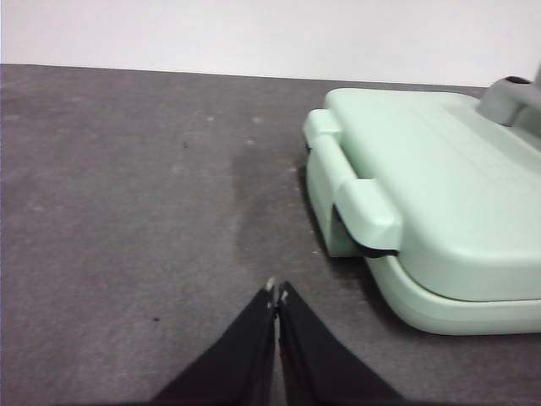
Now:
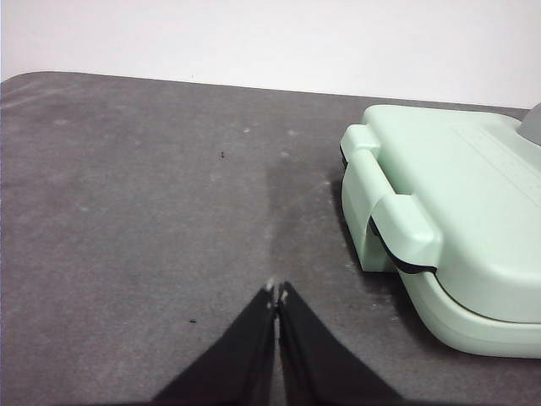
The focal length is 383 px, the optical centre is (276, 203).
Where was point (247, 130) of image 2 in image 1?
[210, 119]
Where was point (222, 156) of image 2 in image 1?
[185, 147]
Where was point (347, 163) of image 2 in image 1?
[310, 149]
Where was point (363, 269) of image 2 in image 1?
[330, 255]
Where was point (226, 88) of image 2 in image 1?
[188, 76]
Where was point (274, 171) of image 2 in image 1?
[239, 160]
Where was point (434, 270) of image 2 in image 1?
[396, 253]
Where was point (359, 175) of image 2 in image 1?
[322, 161]
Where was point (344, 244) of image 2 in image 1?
[311, 231]
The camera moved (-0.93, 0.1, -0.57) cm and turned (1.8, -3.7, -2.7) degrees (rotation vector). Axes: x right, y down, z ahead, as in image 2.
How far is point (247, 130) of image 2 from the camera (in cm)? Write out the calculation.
Same point in image 1: (210, 119)
Lens distortion: small
With the camera's turn undone = (210, 119) rotated by (-1.8, 3.7, 2.7) degrees = (239, 130)
Parallax in x = 239 − 247 = -8 px, too small to triangulate
Estimated depth ≈ 52.6 cm
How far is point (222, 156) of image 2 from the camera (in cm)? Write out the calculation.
Same point in image 1: (185, 147)
Lens distortion: small
With the camera's turn undone = (185, 147) rotated by (-1.8, 3.7, 2.7) degrees = (213, 156)
Parallax in x = 213 − 222 = -9 px, too small to triangulate
Estimated depth ≈ 45.5 cm
